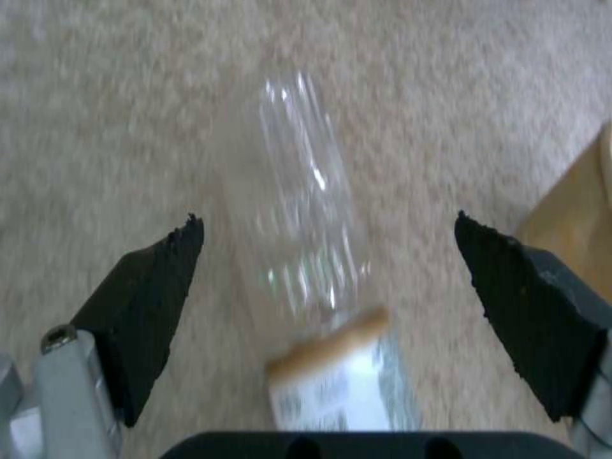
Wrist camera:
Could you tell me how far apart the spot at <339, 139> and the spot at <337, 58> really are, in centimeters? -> 4.6 cm
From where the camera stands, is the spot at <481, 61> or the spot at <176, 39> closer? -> the spot at <176, 39>
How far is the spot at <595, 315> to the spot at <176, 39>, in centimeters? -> 18.0 cm
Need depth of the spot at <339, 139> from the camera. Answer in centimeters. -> 18.0 cm
